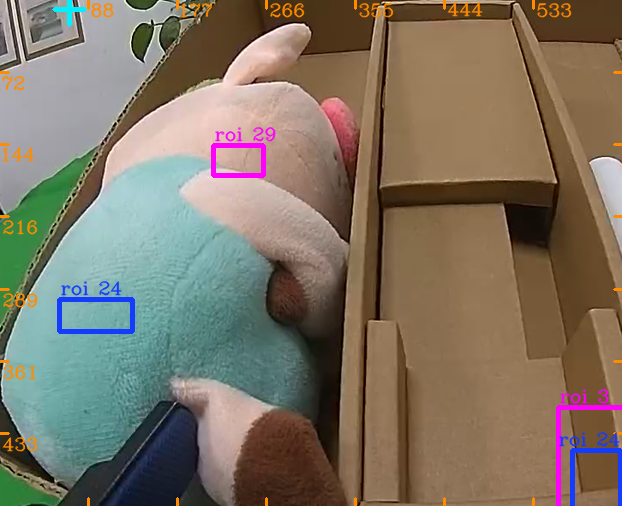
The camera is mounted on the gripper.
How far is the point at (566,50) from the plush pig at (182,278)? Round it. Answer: About 32 centimeters.
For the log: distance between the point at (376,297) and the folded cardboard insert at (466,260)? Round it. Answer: About 4 centimeters.
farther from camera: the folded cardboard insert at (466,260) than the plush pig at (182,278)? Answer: Yes.
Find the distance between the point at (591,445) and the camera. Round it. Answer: About 12 centimeters.
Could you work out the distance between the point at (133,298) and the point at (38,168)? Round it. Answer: About 161 centimeters.
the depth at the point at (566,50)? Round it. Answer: About 32 centimeters.
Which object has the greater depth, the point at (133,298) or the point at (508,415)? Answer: The point at (508,415).
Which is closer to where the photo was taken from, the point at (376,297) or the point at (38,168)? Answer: The point at (376,297).
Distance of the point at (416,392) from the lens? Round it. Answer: About 15 centimeters.
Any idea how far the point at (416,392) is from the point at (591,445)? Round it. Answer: About 5 centimeters.
